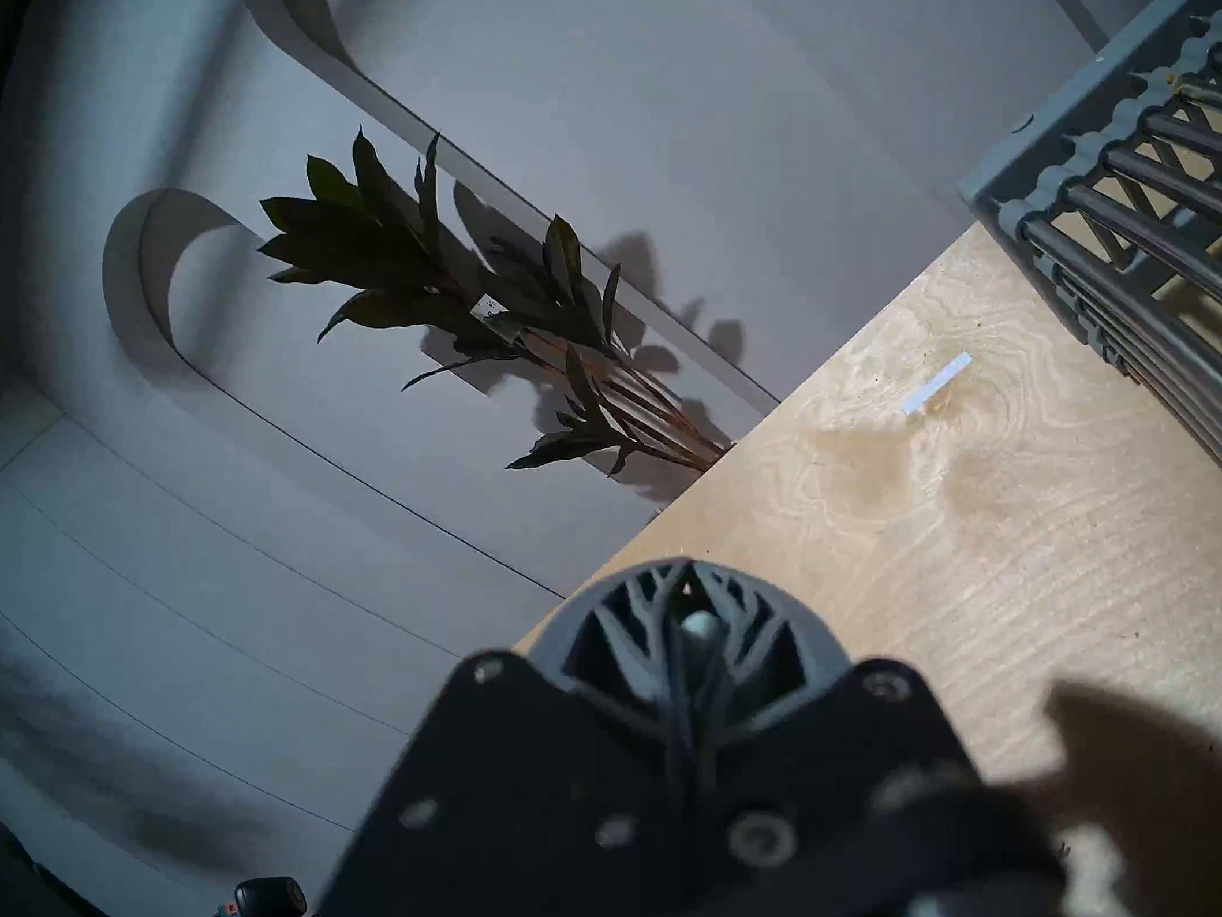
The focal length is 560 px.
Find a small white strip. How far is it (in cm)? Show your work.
Position in the image: (940, 380)
Opposite edges: (903, 411), (970, 356)
Span in the image = sqrt((970 - 903)**2 + (411 - 356)**2) = 87 px
Physical span ~ 4.4 cm
Distance = focal length * physical span / span in the image = 560 * 4.4 / 87 = 28.3 cm
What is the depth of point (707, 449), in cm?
173.0
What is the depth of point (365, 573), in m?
2.082
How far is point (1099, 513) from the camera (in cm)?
17.9
